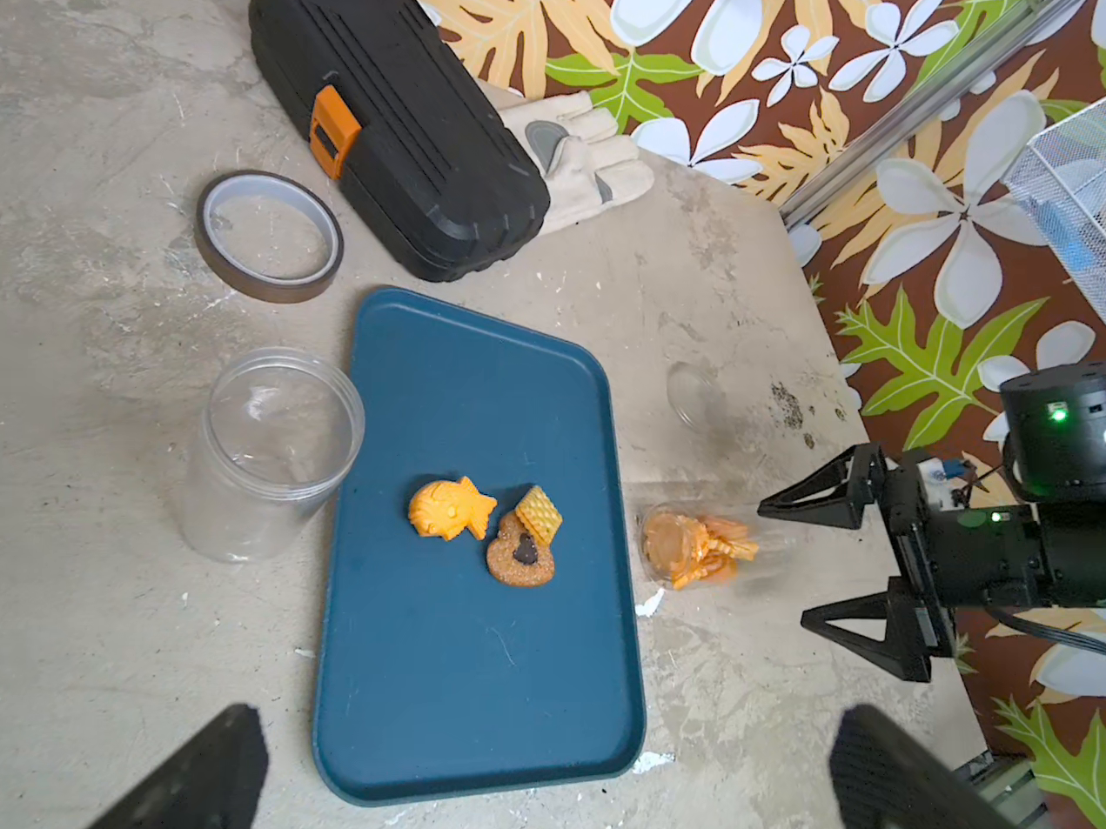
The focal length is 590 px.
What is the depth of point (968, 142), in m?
0.756
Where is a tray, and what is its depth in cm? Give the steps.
Pixel: (475, 679)
Edges: (474, 791), (510, 324)
Size in the image = √((510 − 474)² + (791 − 324)²) = 468 px
True size ≈ 30.8 cm
Depth = focal length × true size / size in the image = 590 × 30.8 / 468 = 38.8 cm
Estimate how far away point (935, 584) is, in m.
0.360
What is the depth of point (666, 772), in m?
0.410
